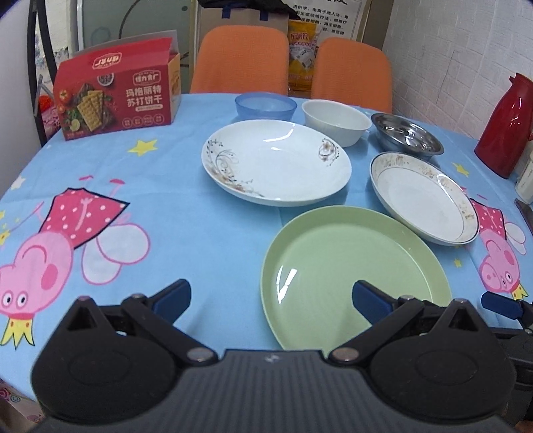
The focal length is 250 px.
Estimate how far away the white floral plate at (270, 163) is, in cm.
29.1
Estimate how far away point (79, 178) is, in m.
0.262
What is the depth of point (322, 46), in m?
0.794
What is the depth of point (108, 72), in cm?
27.3
